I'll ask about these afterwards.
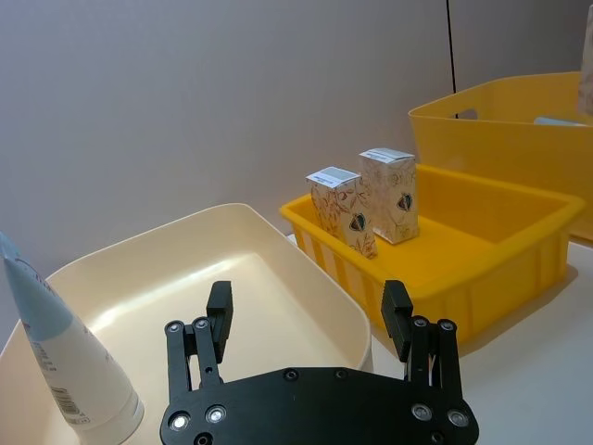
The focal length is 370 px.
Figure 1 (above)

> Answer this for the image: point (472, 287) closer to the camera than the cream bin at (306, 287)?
Yes
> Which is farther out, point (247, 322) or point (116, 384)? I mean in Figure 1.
point (247, 322)
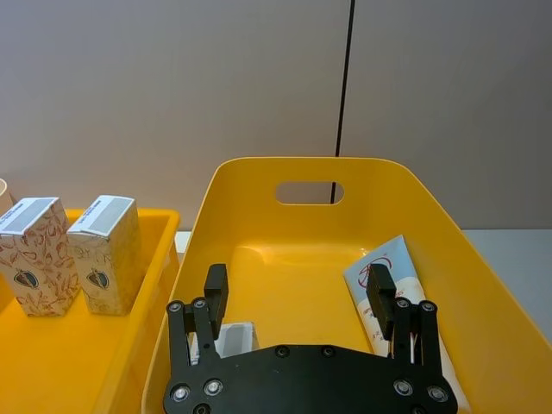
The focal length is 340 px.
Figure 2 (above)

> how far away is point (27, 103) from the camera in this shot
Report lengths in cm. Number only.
36.8
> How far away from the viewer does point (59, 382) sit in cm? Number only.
27.1
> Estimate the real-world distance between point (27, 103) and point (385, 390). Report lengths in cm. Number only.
43.9
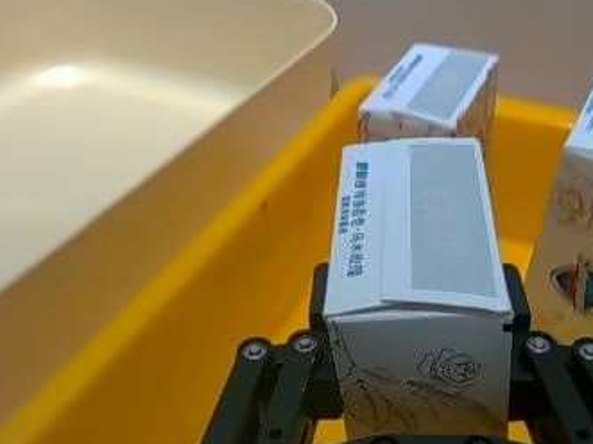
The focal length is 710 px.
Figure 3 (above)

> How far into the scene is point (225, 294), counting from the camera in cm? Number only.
24.3
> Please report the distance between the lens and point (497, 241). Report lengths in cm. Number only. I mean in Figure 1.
37.1
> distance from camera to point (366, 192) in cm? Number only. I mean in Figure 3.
16.0
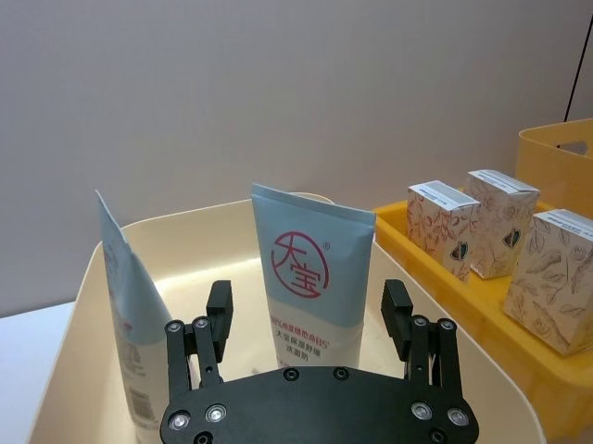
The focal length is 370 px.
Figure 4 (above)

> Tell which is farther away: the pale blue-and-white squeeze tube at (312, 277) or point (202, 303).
point (202, 303)
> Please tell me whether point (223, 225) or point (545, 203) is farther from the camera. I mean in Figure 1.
point (223, 225)
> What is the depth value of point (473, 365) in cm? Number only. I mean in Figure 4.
21.7
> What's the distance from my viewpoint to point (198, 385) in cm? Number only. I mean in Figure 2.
10.9
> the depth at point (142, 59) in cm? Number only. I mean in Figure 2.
34.7
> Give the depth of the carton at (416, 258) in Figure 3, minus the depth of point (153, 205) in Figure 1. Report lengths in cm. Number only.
-30.4
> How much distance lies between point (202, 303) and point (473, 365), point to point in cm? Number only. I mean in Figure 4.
26.7
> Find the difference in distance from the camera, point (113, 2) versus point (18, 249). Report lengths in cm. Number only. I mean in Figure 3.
11.4
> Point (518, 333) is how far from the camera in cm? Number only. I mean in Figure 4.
23.0
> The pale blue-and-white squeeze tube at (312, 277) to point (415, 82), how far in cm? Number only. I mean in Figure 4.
32.8
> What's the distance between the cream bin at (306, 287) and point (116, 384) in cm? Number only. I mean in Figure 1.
16.5
